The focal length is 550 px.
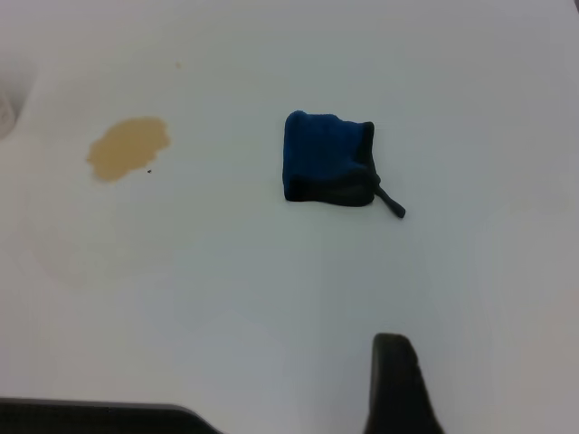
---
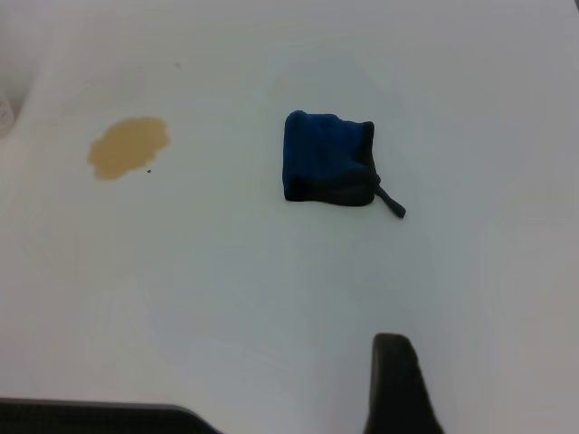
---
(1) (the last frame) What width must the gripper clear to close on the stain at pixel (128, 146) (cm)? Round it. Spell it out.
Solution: nine centimetres
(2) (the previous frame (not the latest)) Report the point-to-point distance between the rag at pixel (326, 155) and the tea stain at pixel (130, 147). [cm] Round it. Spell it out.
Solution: twenty-two centimetres
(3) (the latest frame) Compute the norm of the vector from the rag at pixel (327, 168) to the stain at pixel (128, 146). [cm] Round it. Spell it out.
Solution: twenty-three centimetres
